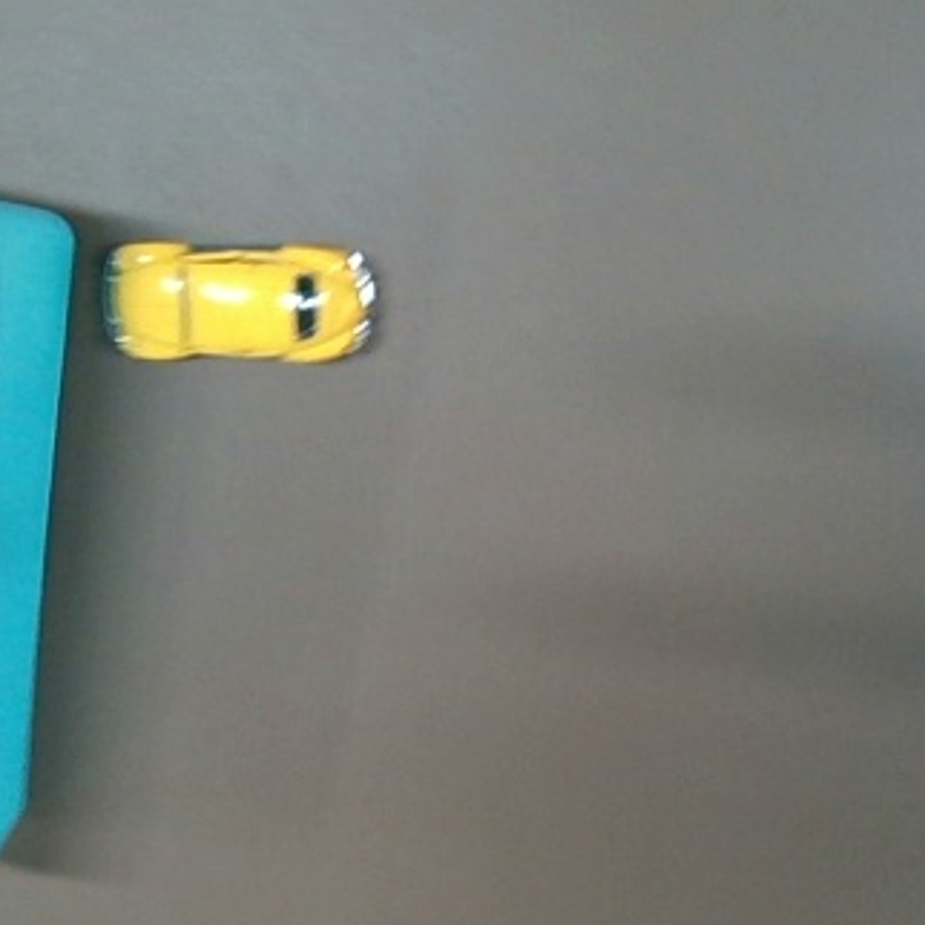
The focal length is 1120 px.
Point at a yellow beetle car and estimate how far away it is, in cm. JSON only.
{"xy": [294, 303], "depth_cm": 47.0}
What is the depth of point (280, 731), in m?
0.55
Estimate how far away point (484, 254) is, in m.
0.47
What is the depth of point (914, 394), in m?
0.47
